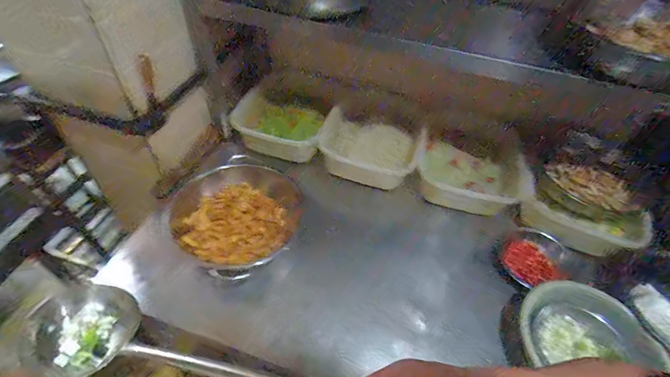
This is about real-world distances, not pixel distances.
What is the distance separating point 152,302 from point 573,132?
0.976 m

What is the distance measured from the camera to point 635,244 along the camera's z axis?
0.802 meters

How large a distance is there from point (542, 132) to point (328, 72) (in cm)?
53.4

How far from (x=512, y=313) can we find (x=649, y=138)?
0.492 metres

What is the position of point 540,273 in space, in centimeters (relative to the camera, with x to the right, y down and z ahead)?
(45.9, 19.0, 77.5)

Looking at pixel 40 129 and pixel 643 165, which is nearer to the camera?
pixel 643 165

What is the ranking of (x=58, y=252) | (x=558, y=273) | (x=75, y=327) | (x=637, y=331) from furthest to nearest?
1. (x=58, y=252)
2. (x=558, y=273)
3. (x=637, y=331)
4. (x=75, y=327)

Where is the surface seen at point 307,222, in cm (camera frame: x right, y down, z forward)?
(-6.7, 8.1, 83.3)

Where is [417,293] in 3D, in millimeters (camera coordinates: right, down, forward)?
(176, 225, 745)

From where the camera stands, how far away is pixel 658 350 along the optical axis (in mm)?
627

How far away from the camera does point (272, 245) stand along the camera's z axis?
773 millimetres

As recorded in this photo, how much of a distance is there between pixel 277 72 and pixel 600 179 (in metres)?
0.873

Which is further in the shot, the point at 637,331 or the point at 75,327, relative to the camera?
the point at 637,331

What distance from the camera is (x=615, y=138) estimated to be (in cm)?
77.9

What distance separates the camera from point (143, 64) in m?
0.765

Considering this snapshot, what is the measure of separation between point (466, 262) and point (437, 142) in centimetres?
33.6

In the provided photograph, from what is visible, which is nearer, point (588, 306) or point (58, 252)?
point (588, 306)

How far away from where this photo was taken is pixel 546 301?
691 millimetres

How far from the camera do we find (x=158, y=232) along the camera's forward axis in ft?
2.369

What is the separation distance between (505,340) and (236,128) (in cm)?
80.6

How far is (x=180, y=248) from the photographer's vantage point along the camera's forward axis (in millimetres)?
712

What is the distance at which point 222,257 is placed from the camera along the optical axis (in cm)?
72.7

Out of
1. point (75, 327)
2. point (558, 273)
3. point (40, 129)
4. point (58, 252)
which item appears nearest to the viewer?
point (75, 327)
